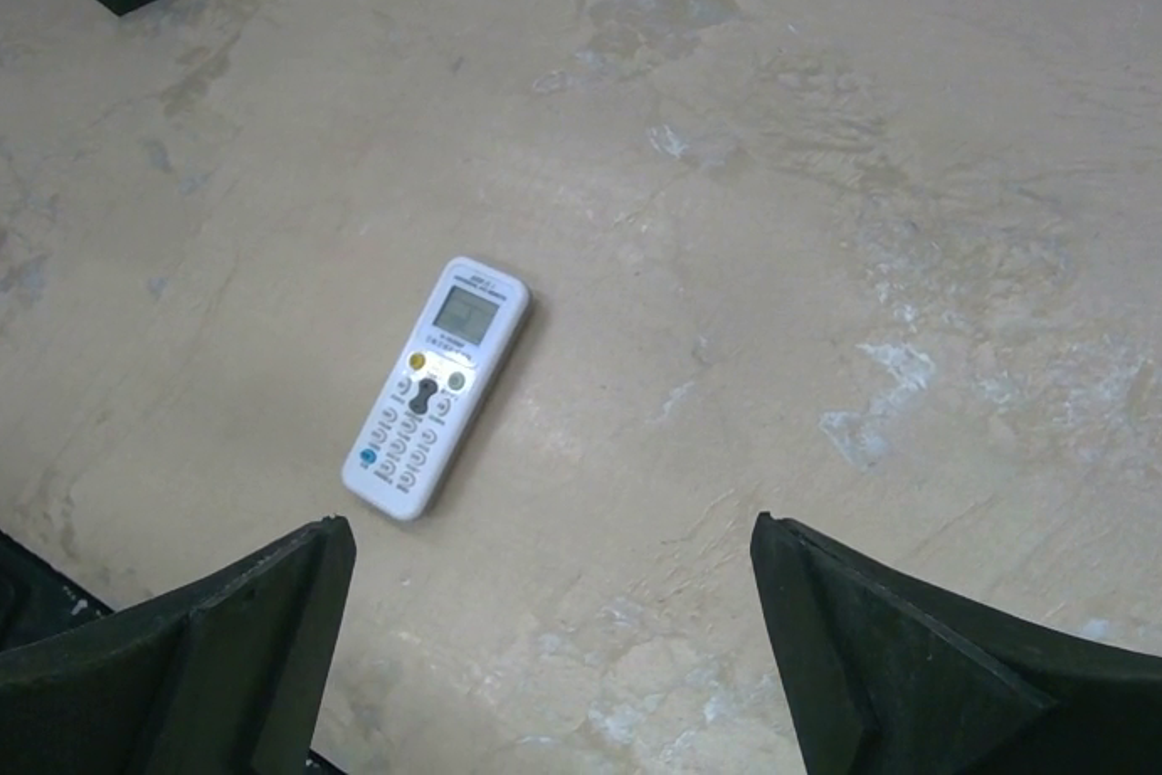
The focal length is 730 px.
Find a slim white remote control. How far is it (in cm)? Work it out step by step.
Position in the image: (466, 328)
Endpoints: (375, 506), (495, 271)
Size in pixels = √((495 − 375)² + (506 − 271)²) = 264 px
Real size ≈ 13.0 cm
Depth = focal length × real size / size in pixels = 730 × 13.0 / 264 = 35.9 cm
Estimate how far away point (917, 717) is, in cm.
8.1
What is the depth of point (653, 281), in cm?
36.4
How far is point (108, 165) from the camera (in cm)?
49.3
